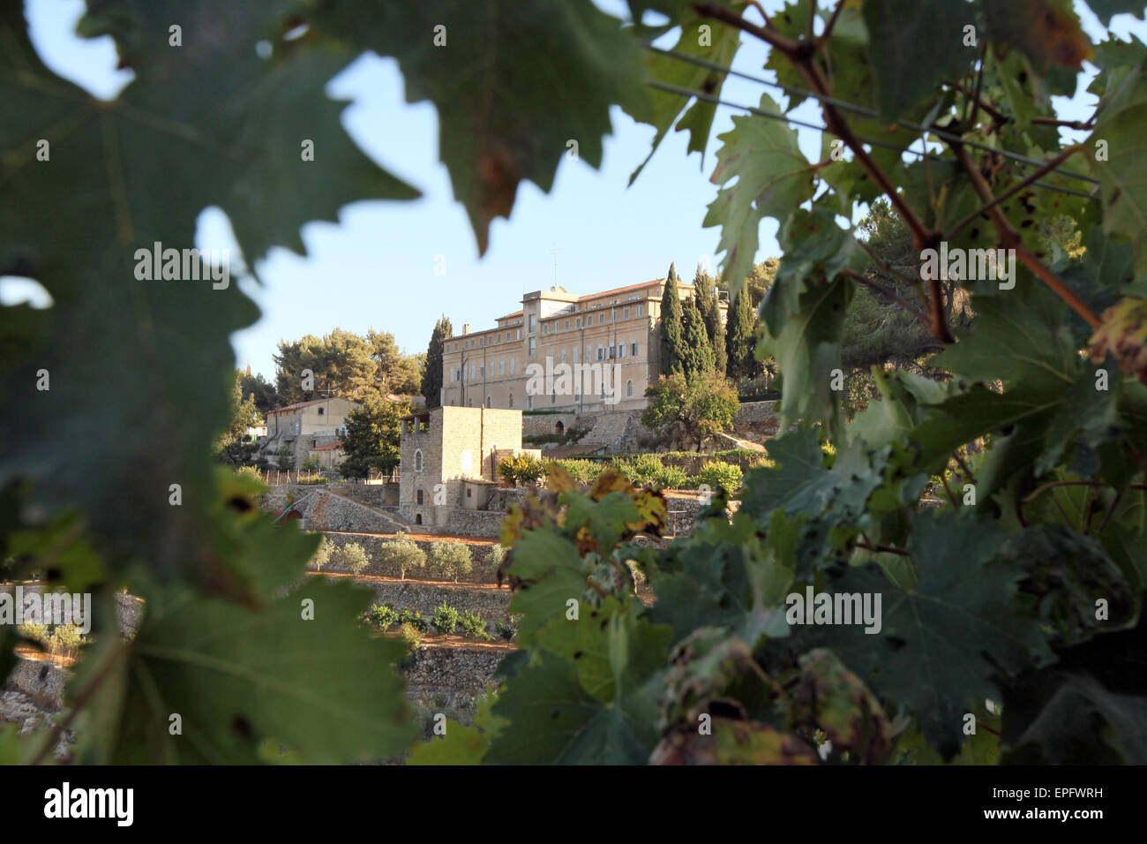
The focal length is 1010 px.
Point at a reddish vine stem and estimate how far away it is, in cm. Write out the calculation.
Position in the image: (1016, 241)
Endpoints: (950, 145), (1092, 327)
Size in pixels = √((1092 − 950)² + (327 − 145)²) = 231 px
Actual size ≈ 18.0 cm
Depth = focal length × actual size / size in pixels = 1010 × 18.0 / 231 = 78.7 cm
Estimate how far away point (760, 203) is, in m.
0.854
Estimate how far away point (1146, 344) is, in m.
0.751
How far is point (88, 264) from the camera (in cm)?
69.7
